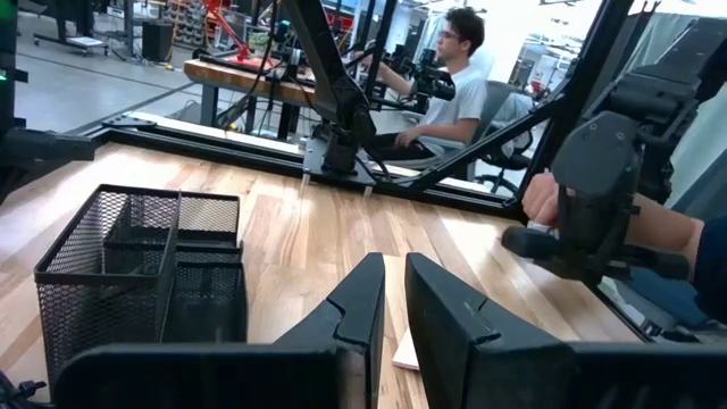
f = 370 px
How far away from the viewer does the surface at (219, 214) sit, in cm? 39.5
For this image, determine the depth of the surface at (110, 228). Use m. 0.271
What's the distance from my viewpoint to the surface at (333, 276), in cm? 39.9
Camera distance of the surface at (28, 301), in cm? 27.4
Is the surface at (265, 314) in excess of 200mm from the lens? Yes
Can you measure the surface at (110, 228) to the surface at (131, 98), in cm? 391.8
